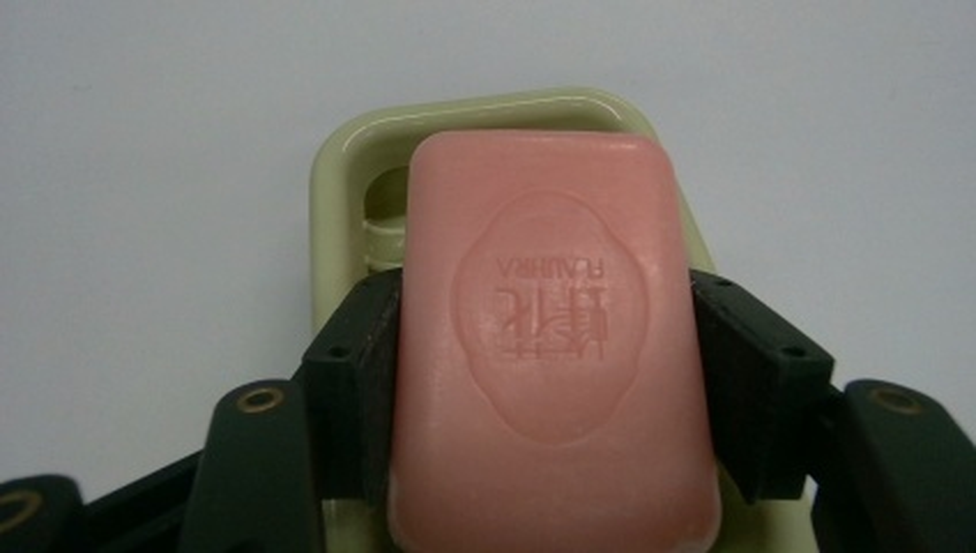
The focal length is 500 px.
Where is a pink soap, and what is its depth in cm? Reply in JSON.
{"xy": [553, 459], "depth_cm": 7.3}
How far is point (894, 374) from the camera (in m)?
0.13
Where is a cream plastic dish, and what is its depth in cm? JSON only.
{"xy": [357, 201], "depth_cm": 11.7}
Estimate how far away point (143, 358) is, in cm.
12.6
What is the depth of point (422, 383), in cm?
7.7
